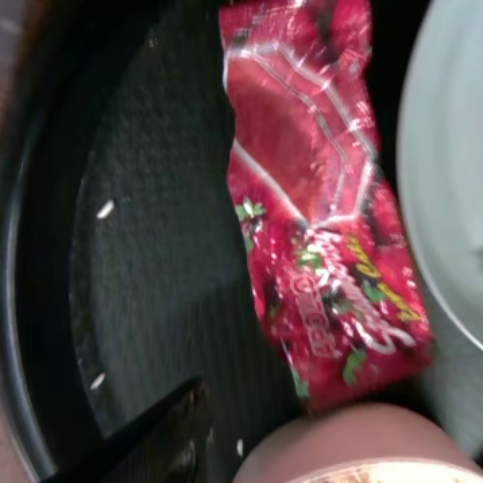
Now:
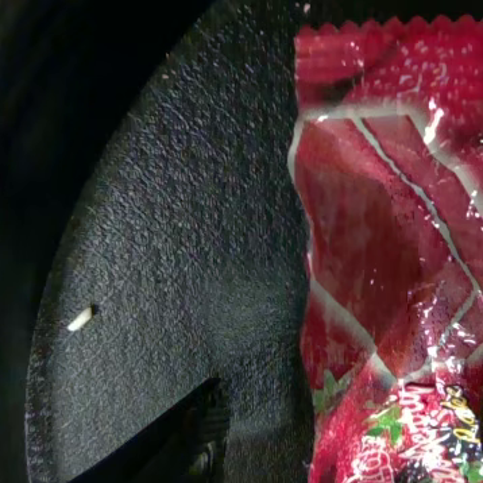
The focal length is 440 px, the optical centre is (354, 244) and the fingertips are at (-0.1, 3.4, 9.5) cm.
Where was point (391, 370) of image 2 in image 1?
[305, 218]
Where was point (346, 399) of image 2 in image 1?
[270, 226]
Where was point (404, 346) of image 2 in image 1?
[312, 202]
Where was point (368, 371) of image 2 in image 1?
[286, 212]
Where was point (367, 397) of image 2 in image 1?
[291, 234]
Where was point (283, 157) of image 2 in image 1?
[221, 81]
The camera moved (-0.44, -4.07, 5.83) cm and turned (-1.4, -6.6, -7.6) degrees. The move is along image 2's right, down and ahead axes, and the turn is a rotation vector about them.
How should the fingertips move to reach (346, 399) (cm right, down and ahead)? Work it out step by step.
In image 1: (270, 226)
Lens distortion: small
Without the rotation = (270, 226) rotated by (1.4, 6.6, 7.6) degrees = (325, 208)
Disparity in y = 208 - 399 = -191 px
Pixels from centre = 208 - 244 = -36 px
Depth = (focal length × move down - pixels from centre × move ahead) / disparity = (440 × (-4.07) - (-36) × 5.83) / (-191) = (-1790.8 - (-209.88)) / (-191) = -1580.92 / (-191) = 8.3 cm
Right of the camera = (x - centre x) × depth / focal length = (346 - 354) × 8.3 / 440 = -0.2 cm
Down from the camera = (y - centre y) × depth / focal length = (399 - 244) × 8.3 / 440 = 2.9 cm
From the fingertips = (right, down, depth) - fingertips = (-0.2, 2.9, 8.3) - (-0.1, 3.4, 9.5) = (-0.1, -0.5, -1.2) cm
Between the fingers? yes
